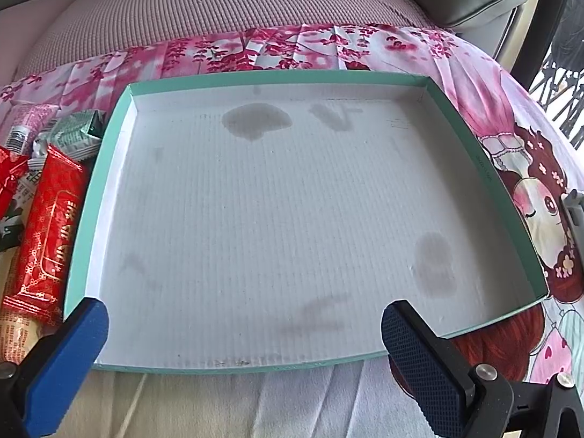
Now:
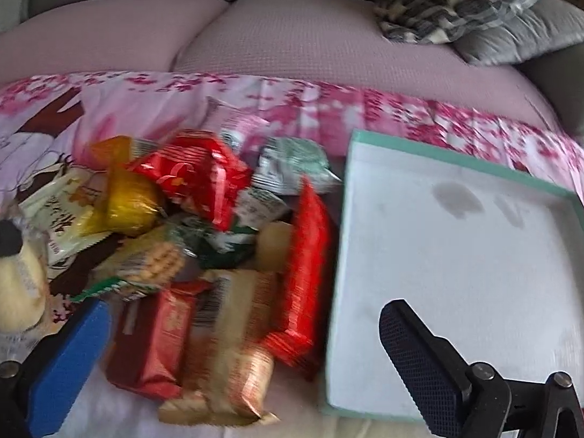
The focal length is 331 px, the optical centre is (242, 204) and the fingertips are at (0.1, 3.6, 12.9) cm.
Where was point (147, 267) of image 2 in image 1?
out of view
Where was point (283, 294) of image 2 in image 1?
[20, 262]
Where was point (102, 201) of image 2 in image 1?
out of view
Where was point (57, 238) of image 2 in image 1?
out of view
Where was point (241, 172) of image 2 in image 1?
[15, 161]
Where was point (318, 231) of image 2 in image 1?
[58, 196]
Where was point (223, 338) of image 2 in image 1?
out of view
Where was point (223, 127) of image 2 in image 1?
[13, 125]
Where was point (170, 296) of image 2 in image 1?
out of view
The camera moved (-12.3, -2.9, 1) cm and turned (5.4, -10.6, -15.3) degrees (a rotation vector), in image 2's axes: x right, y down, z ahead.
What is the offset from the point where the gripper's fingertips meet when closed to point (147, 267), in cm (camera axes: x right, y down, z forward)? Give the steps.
Same point in image 1: out of view, so can't triangulate
Depth by eye ≈ 16.5 cm
Right of the camera ≈ -4.9 cm
Down from the camera ≈ 3.3 cm
Offset = (right, down, depth) − fingertips = (-4.9, 3.3, 16.5) − (0.1, 3.6, 12.9) = (-5.0, -0.3, 3.6) cm
Between the fingers? no
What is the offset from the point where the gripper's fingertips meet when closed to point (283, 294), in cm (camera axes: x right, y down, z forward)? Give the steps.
Same point in image 1: (20, 262)
Lens distortion: too large to triangulate
Depth by eye ≈ 16.5 cm
Right of the camera = (x − centre x) × depth ÷ focal length = (283 − 242) × 16.5 ÷ 331 = 2.0 cm
Down from the camera = (y − centre y) × depth ÷ focal length = (294 − 204) × 16.5 ÷ 331 = 4.5 cm
Offset = (right, down, depth) − fingertips = (2.0, 4.5, 16.5) − (0.1, 3.6, 12.9) = (1.9, 0.9, 3.6) cm
Between the fingers? no
